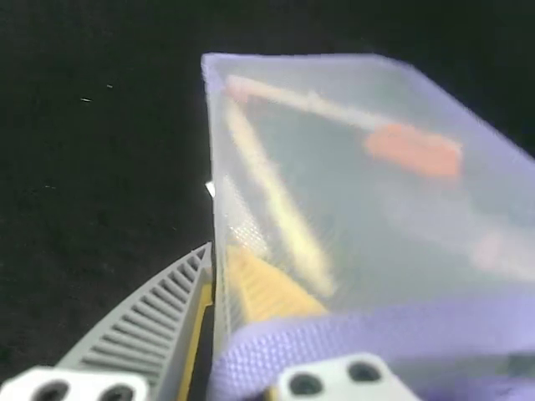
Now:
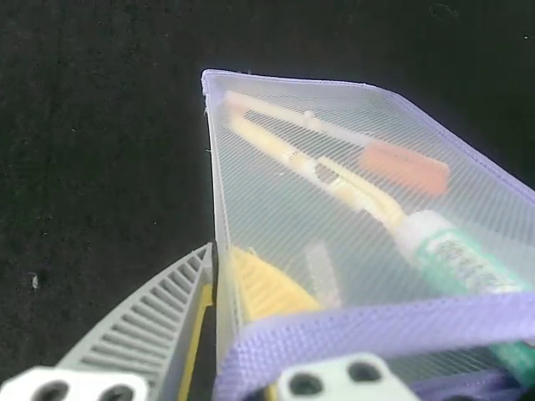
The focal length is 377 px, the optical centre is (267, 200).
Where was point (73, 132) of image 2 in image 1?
out of view
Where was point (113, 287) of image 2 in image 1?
[33, 275]
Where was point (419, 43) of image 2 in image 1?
out of view
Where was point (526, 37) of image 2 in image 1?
out of view
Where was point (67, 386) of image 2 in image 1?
on the gripper
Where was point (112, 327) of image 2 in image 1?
on the gripper
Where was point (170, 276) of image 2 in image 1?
on the gripper
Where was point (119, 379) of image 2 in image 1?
on the gripper
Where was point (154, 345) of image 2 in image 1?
on the gripper
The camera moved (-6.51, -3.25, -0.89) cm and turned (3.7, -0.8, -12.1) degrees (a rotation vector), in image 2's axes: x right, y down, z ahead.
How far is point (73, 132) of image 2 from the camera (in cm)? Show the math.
Same point in image 1: out of view, so can't triangulate
Estimated depth: about 31.1 cm
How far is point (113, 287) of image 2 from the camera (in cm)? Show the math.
Same point in image 1: (33, 275)
Lens distortion: small
Corrected for the turn = (33, 275) rotated by (-3.7, 0.8, 12.1) degrees = (25, 249)
Disparity in x = 25 - 113 = -88 px
Pixels from centre = 25 - 267 = -242 px
Depth = (focal length * move right - pixels from centre * move ahead) / disparity = (377 * (-6.51) - (-242) * (-0.89)) / (-88) = (-2454.27 - 215.38) / (-88) = -2669.65 / (-88) = 30.3 cm
